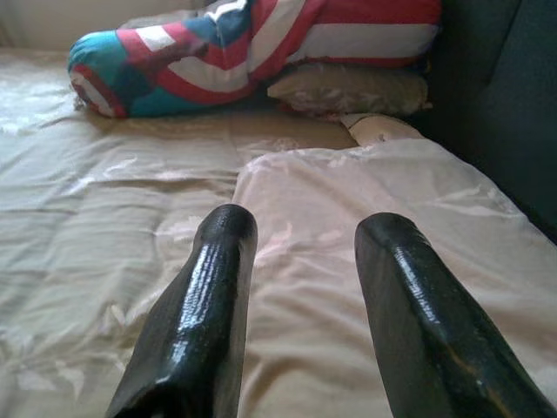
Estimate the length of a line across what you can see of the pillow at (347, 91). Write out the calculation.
True span ~ 11.2 cm
Edges: (347, 66), (347, 113)
Span in the image = 113 - 66 = 47 px
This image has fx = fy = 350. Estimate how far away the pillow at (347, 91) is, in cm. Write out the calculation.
Distance from the camera = focal length * true span / span in the image = 350 * 11.2 / 47 = 83.4 cm
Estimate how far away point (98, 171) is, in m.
0.661
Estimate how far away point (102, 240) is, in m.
0.512
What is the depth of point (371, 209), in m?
0.436
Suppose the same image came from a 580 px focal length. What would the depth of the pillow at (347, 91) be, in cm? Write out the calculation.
Distance from the camera = focal length * true span / span in the image = 580 * 11.2 / 47 = 138.2 cm
